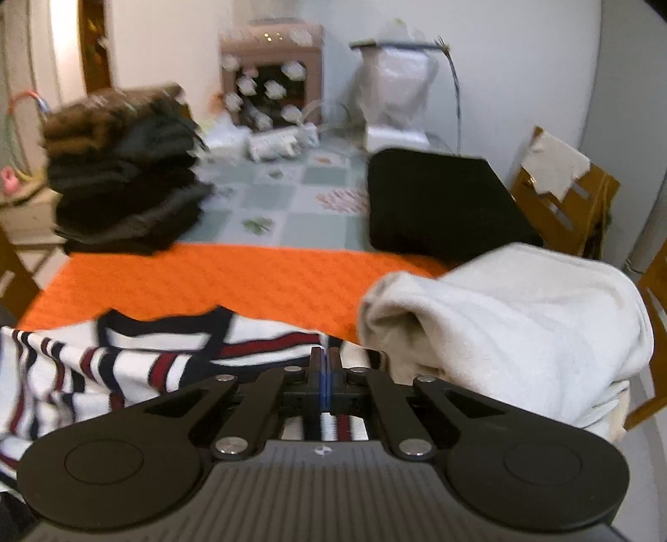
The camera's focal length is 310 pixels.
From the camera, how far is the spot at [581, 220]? roughly 71.6 centimeters
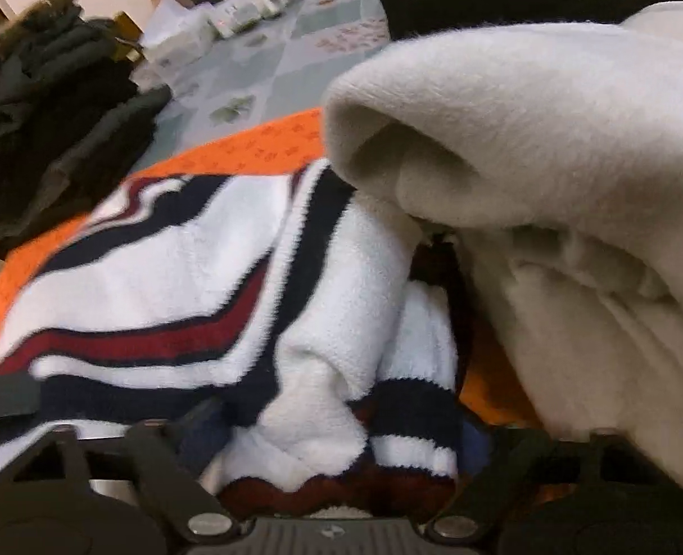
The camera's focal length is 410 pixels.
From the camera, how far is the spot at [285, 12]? roughly 56.4 centimeters
